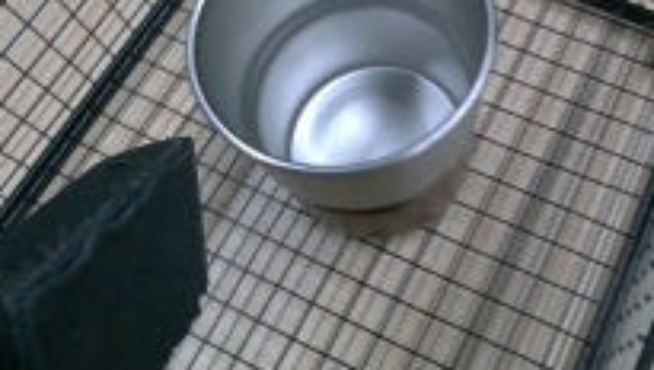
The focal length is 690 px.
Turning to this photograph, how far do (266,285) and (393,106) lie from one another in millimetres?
79

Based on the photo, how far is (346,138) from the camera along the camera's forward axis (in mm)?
258

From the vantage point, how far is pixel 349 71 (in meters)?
0.26

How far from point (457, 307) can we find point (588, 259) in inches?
1.90

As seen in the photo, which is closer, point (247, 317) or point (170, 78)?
point (247, 317)

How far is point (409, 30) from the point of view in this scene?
23.5cm

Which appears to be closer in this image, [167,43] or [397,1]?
[397,1]

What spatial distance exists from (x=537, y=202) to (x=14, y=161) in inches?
7.57

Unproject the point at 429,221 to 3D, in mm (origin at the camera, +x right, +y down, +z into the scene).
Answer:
(37, 13, 244)

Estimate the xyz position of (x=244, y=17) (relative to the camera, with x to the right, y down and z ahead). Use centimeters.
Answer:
(-2.4, -4.9, 20.5)

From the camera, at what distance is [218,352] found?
24.8 cm

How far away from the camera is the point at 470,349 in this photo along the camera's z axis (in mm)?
232

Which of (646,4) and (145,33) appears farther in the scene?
(145,33)

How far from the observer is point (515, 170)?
0.810 ft

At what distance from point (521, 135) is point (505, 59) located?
0.109 feet

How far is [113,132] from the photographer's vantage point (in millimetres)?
282

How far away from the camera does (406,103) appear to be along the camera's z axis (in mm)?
258

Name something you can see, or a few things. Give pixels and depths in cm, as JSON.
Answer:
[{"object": "cup", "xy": [342, 59], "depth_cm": 25.2}]
